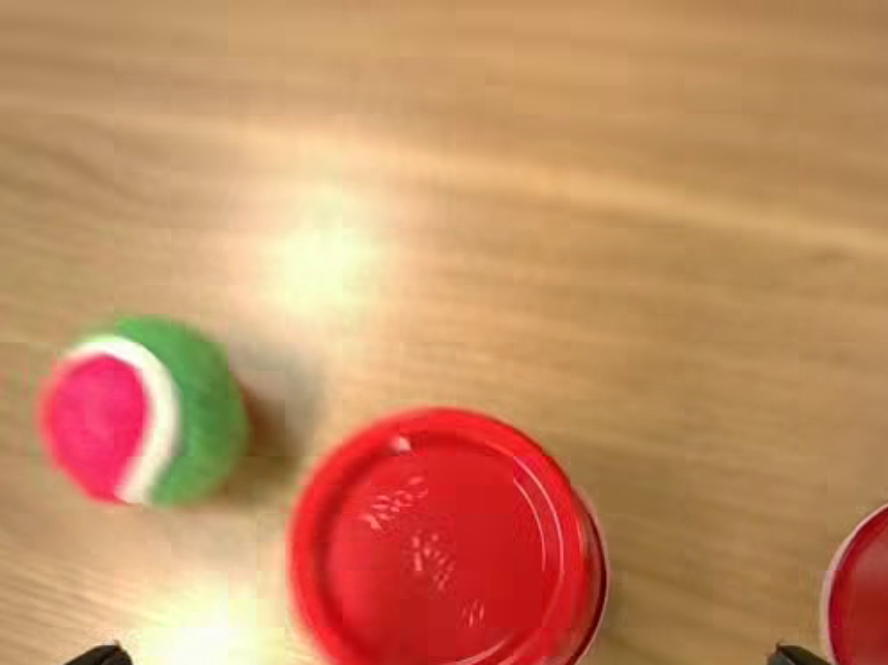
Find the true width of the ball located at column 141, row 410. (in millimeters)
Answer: about 62 millimeters
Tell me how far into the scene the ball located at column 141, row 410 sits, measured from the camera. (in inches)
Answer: about 8.4 inches
